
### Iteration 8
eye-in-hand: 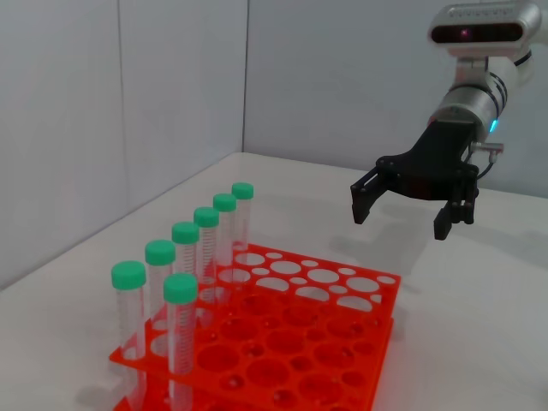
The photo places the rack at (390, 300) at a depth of 43.0 centimetres.

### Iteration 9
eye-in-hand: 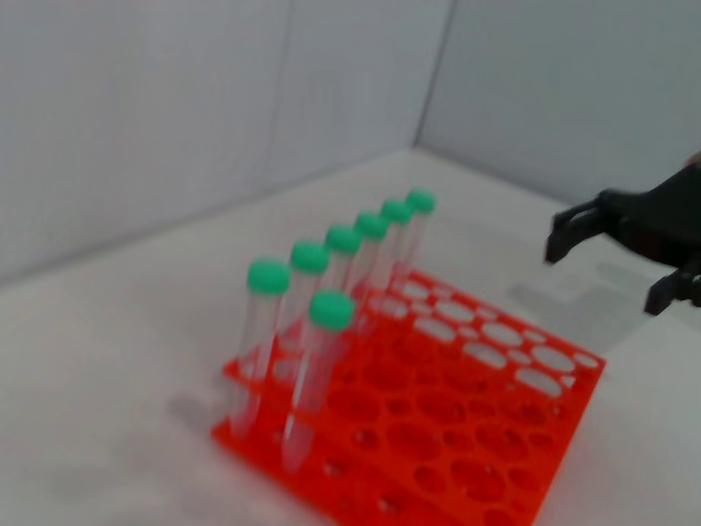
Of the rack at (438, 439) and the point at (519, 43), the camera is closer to the rack at (438, 439).
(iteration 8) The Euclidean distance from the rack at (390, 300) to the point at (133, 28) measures 43.4 centimetres.

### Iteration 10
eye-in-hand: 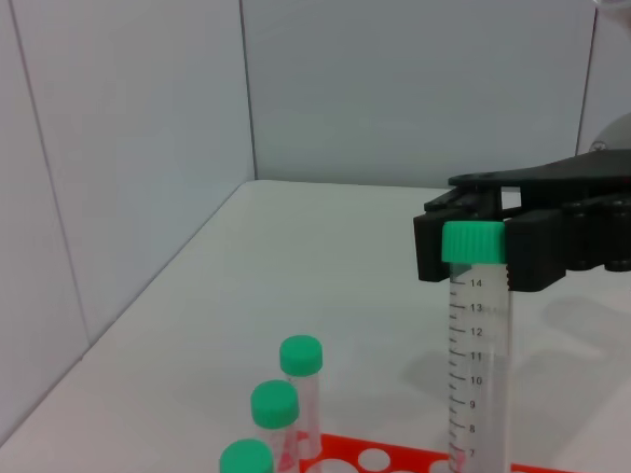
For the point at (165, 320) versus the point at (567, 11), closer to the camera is the point at (165, 320).
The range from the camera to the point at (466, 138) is 74.0 centimetres.

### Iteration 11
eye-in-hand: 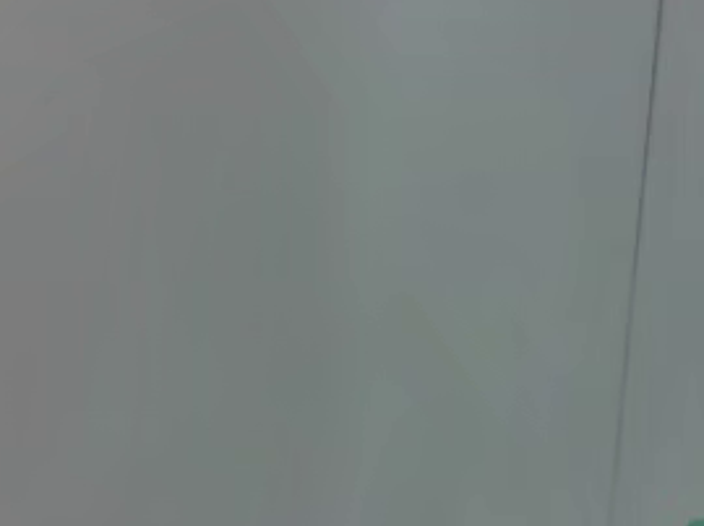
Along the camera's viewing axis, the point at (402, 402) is 63.0 centimetres out.
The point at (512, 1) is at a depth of 63.7 centimetres.
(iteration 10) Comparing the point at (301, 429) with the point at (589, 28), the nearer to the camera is the point at (301, 429).
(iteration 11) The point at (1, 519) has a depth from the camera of 51.5 centimetres.
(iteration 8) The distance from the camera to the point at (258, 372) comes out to 35.6 centimetres.
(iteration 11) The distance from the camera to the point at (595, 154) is 68.5 centimetres.
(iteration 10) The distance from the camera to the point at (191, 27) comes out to 62.3 centimetres.
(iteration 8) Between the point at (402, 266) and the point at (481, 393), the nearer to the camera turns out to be the point at (481, 393).
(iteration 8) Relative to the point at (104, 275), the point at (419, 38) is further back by 29.6 centimetres.
